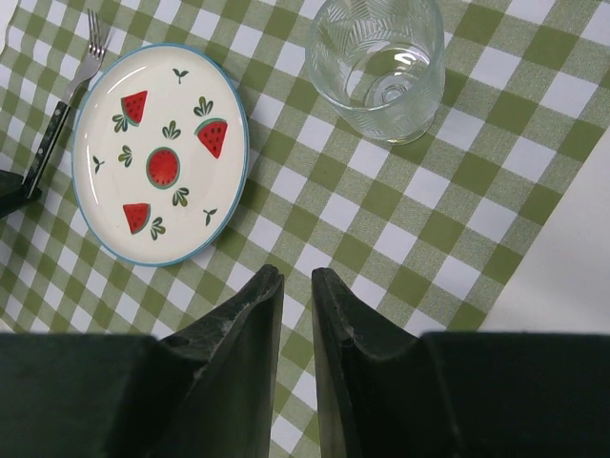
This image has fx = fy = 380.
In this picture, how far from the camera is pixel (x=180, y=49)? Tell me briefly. Pixel (x=180, y=49) has a depth from the camera of 33.4 cm.
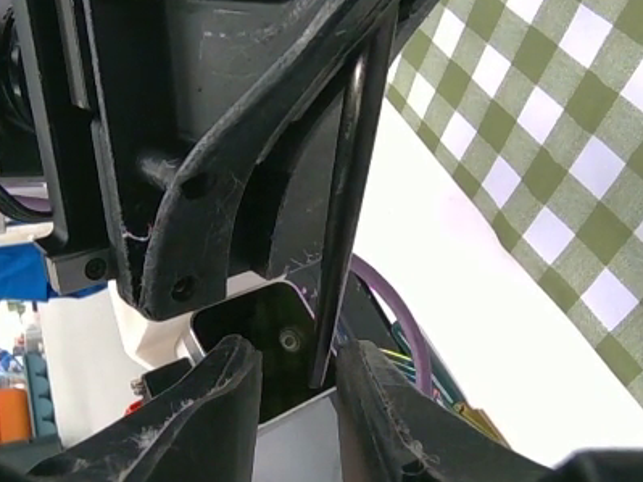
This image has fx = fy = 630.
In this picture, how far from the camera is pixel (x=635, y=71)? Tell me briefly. Pixel (x=635, y=71) has a depth from the camera of 30.7 cm.
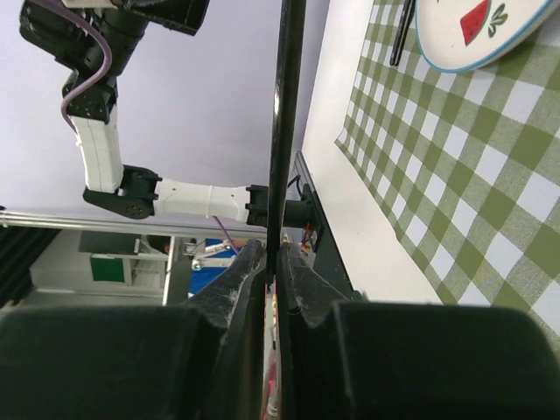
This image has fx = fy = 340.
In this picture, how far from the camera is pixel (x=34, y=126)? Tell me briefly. Pixel (x=34, y=126) has a depth from the camera of 88.5 cm.
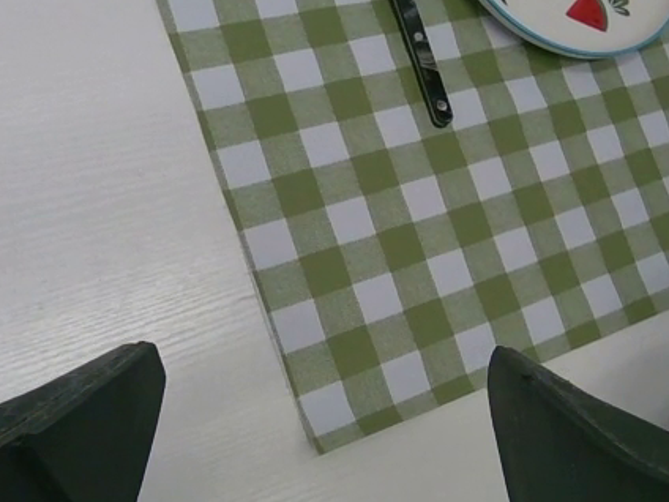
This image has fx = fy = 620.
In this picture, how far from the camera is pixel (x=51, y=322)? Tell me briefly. Pixel (x=51, y=322) has a depth from the camera of 30.5 cm.
